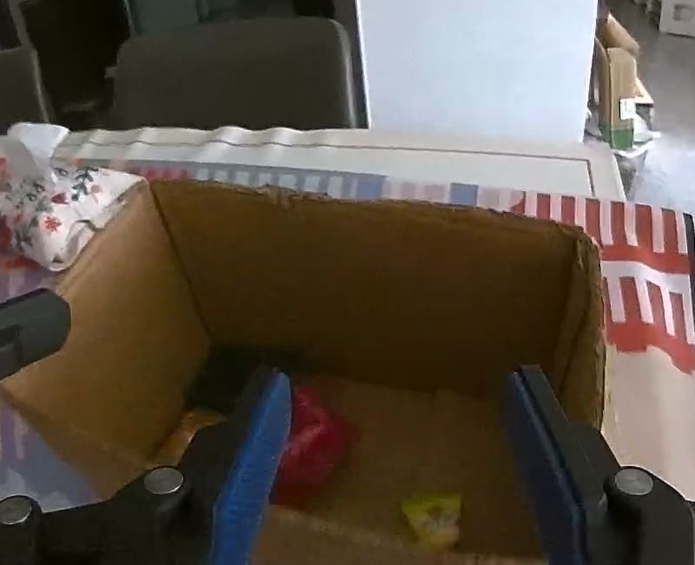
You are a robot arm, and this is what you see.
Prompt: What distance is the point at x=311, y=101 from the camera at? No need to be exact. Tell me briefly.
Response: I'd say 63 centimetres.

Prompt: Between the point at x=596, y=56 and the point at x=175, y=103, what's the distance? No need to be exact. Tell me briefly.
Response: Around 108 centimetres.

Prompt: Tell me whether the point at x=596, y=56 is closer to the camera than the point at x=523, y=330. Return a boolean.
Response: false

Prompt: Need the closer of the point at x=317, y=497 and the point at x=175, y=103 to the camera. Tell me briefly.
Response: The point at x=317, y=497 is nearer the lens.

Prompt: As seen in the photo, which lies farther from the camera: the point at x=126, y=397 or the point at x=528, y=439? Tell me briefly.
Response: The point at x=126, y=397 is further.

